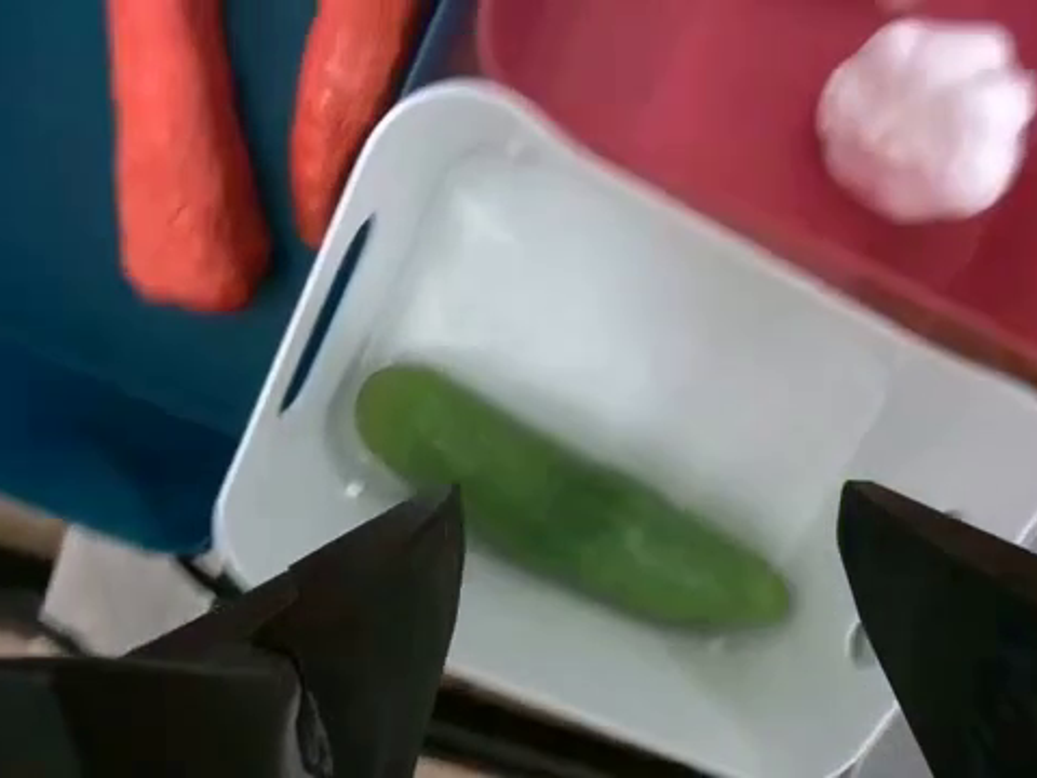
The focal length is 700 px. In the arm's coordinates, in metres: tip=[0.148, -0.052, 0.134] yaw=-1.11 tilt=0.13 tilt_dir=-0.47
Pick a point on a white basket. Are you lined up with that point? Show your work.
White basket: pixel (603, 282)
Spot straight below the gripper: (577, 342)
Gap right in the picture ≈ 0.009 m
Gap up in the picture ≈ 0.021 m
Picture right, in the arm's axes = (cos(yaw), sin(yaw)) = (cos(-1.11), sin(-1.11)) = (0.445, -0.896)
Picture up, in the arm's axes = (-sin(yaw), cos(yaw)) = (0.896, 0.445)
Move = gap right * picture right + gap up * picture up = 0.009 * (0.445, -0.896) + 0.021 * (0.896, 0.445) = (0.023, 0.001) m
Goal = tip + move = (0.148, -0.052) + (0.023, 0.001) = (0.171, -0.051) m
Distance to move = sqrt(0.023^2 + 0.001^2) = 0.023 m
Lined up (within 0.02 m)? 0.023 >= 0.02, so no
